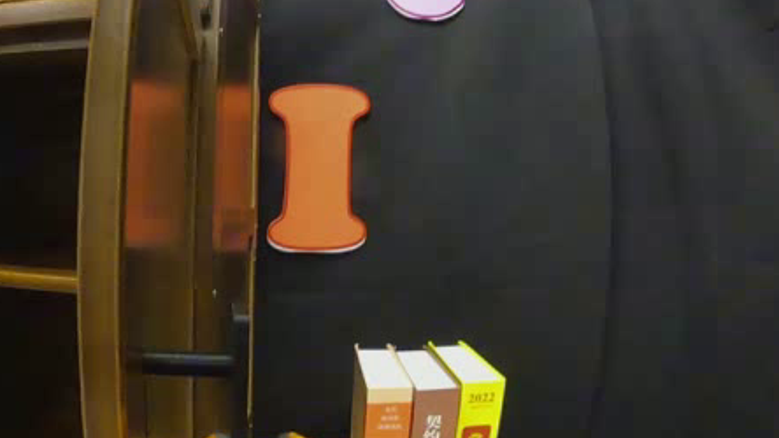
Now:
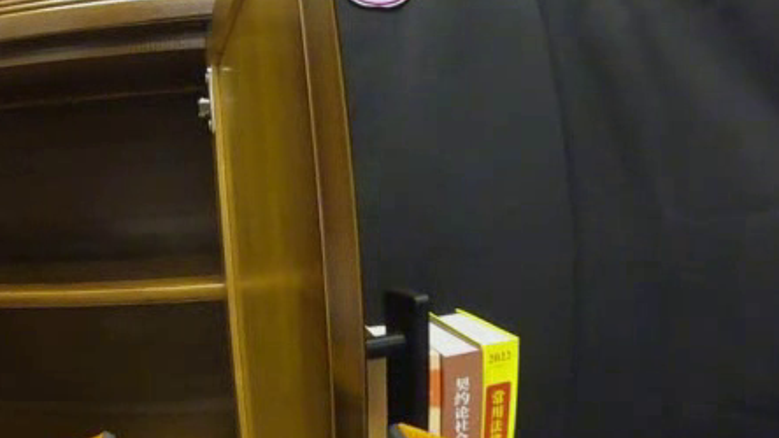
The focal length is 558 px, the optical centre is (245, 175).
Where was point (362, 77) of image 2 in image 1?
[399, 91]
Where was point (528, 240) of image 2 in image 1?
[561, 275]
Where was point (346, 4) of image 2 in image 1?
[390, 14]
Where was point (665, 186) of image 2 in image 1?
[710, 228]
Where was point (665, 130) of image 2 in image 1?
[715, 167]
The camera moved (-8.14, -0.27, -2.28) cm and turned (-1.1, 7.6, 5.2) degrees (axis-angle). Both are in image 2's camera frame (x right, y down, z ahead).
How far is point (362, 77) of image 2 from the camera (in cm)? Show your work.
Same point in image 1: (399, 91)
Lens distortion: too large to triangulate
Depth by eye: about 100.8 cm
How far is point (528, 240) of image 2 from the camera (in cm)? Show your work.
Same point in image 1: (561, 275)
Lens distortion: too large to triangulate
Depth by eye: about 97.4 cm
